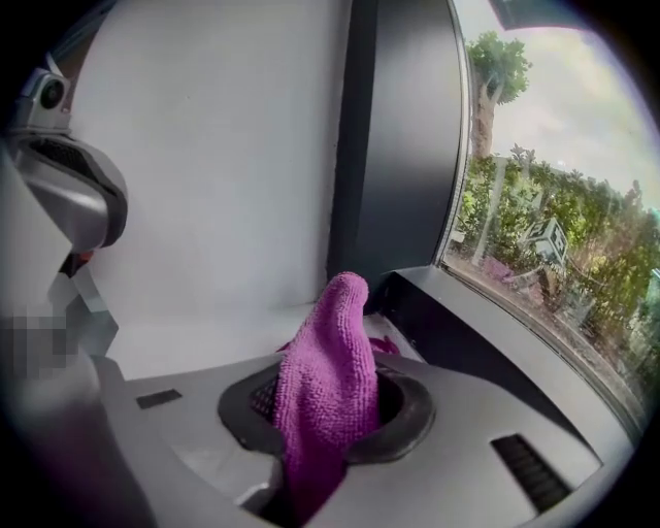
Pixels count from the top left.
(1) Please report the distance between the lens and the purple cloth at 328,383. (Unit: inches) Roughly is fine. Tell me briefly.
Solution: Approximately 2 inches.
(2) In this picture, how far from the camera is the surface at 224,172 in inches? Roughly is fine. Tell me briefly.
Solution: It's about 4 inches away.
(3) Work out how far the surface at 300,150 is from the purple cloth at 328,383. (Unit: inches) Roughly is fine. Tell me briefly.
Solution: I'd say 6 inches.
